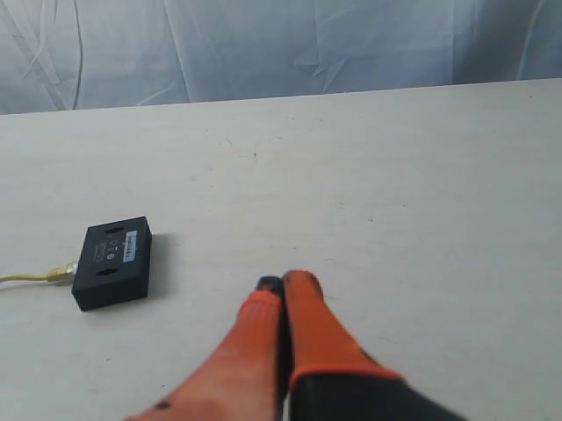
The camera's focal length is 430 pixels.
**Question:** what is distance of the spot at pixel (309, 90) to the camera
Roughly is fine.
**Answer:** 0.82m

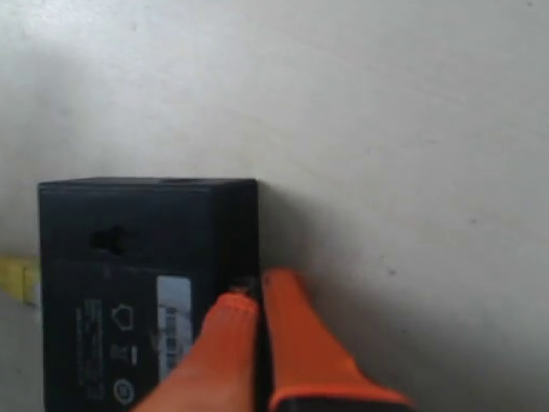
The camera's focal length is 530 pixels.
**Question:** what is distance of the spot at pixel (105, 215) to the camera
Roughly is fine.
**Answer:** 0.12m

